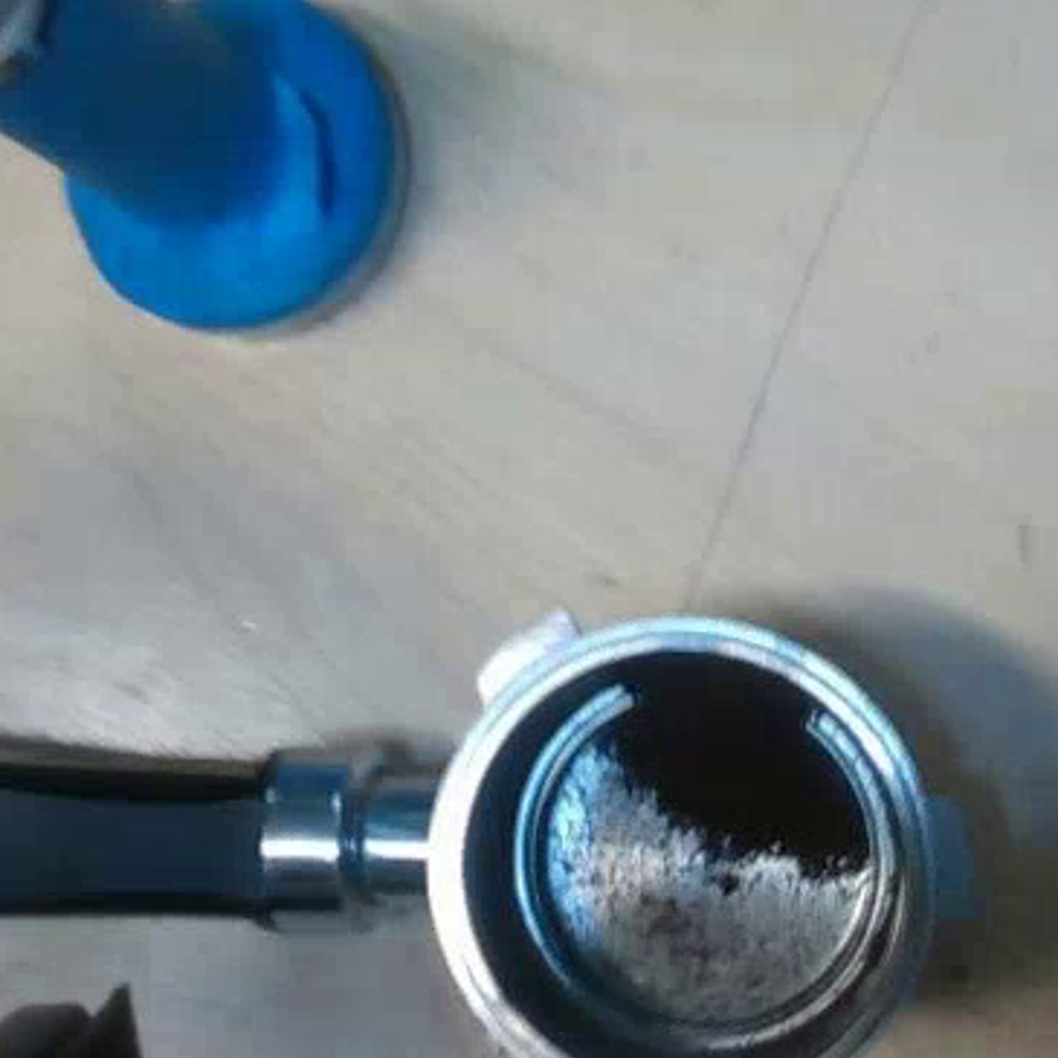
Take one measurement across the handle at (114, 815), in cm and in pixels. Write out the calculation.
True span ≈ 2.3 cm
Opposite edges: (114, 754), (115, 910)
Apparent span = √((115 - 114)² + (910 - 754)²) = 156 px
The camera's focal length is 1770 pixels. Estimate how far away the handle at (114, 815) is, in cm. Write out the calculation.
Depth = focal length × true span / apparent span = 1770 × 2.3 / 156 = 26.1 cm
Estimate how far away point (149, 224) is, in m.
0.24
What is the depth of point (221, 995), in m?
0.26
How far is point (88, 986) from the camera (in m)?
0.27
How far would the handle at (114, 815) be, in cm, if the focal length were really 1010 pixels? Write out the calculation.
Depth = focal length × true span / apparent span = 1010 × 2.3 / 156 = 14.9 cm
